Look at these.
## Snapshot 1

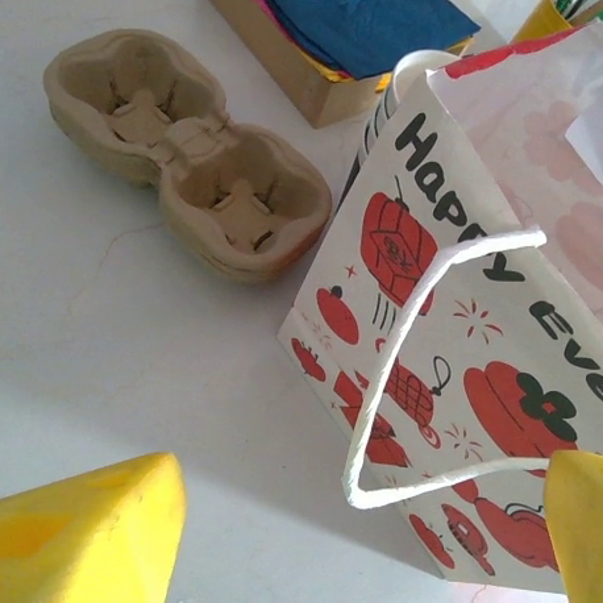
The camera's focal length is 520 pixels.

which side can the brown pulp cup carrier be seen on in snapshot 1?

left

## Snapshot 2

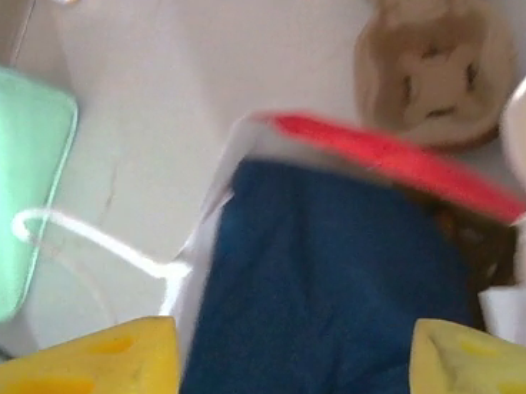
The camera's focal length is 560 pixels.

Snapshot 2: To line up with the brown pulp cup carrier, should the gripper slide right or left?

right

